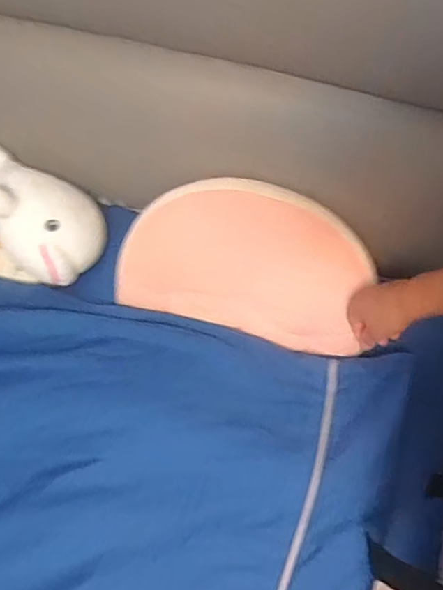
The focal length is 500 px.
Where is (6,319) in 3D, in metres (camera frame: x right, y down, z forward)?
(-0.333, 0.037, 0.766)

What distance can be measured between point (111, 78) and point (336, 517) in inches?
25.15

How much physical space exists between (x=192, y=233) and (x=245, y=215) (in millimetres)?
80

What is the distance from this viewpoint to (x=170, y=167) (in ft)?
2.543

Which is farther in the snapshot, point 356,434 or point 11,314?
point 11,314

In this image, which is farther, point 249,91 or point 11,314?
point 11,314

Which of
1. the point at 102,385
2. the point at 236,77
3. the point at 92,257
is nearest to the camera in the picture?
the point at 236,77

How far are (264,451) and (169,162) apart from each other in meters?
0.447

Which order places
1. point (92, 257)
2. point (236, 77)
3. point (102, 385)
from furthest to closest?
point (92, 257), point (102, 385), point (236, 77)

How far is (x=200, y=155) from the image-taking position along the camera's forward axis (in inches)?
29.71

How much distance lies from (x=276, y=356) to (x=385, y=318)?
0.605 feet

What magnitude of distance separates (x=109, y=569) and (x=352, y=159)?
651 millimetres

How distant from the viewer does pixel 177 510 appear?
2.182ft

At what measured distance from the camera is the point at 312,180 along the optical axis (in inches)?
30.04

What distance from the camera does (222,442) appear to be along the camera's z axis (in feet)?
2.199

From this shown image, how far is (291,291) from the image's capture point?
725 mm

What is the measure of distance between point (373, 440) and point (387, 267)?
330 mm

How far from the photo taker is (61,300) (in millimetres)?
773

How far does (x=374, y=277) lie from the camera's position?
0.688 metres

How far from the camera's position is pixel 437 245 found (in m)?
0.802

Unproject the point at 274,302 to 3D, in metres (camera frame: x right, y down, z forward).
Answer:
(0.078, 0.010, 0.735)

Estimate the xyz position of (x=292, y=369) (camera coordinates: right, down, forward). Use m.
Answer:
(0.101, 0.106, 0.714)

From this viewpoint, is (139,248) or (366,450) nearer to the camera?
(366,450)
